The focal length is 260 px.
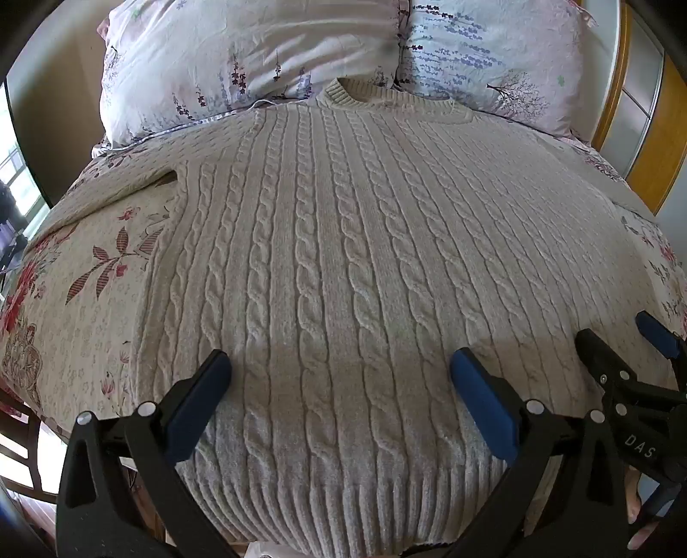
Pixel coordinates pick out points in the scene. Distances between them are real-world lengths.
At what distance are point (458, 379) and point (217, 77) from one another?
42.4 cm

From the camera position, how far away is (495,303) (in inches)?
4.82

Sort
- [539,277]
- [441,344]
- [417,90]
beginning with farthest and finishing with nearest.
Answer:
[417,90] → [539,277] → [441,344]

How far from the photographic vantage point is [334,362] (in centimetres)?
10.7

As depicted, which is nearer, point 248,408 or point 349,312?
point 248,408

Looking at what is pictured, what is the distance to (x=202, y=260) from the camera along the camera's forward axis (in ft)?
0.465

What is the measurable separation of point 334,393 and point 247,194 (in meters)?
0.148

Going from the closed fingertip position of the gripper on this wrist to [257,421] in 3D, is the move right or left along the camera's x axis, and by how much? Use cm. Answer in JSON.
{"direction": "left", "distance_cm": 3.4}

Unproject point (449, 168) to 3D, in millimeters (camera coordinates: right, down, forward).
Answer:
(95, -99, 204)

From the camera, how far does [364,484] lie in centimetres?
7.7

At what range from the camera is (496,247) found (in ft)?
0.480

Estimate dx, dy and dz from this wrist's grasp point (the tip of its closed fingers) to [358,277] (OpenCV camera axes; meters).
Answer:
(0.008, -0.037, 0.002)

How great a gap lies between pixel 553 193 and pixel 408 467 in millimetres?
279

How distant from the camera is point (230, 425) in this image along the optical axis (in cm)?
9.0

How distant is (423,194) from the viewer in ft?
0.582

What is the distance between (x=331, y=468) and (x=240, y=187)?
0.619 feet

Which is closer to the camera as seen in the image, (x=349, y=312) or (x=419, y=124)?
(x=349, y=312)

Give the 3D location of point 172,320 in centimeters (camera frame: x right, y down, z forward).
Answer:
(-8.9, 2.1, 11.7)

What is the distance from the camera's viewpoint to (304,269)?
0.136 meters

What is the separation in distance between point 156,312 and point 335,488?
0.405ft

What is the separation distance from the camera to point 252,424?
0.297ft

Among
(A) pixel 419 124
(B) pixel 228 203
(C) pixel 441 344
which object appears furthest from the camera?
(A) pixel 419 124

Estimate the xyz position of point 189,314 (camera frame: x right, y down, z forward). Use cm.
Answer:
(-7.9, 1.7, 12.0)

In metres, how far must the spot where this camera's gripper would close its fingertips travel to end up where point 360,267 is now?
0.044

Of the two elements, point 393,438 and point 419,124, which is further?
point 419,124

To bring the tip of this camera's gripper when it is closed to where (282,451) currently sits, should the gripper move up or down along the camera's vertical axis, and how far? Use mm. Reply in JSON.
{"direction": "down", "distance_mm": 31}

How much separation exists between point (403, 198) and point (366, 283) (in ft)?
0.255
